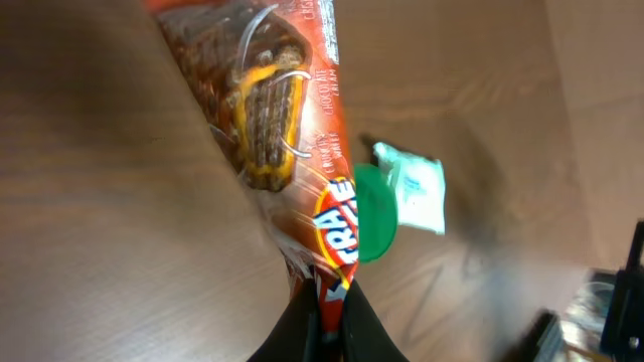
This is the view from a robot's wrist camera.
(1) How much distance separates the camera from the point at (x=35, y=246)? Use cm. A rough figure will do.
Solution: 19 centimeters
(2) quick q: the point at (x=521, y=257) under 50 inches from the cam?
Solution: yes
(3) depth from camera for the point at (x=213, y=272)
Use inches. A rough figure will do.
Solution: 10 inches
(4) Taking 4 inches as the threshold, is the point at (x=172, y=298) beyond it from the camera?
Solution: yes
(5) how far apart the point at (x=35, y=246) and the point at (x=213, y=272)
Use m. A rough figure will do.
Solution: 0.11 meters
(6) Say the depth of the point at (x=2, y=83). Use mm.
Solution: 186 millimeters
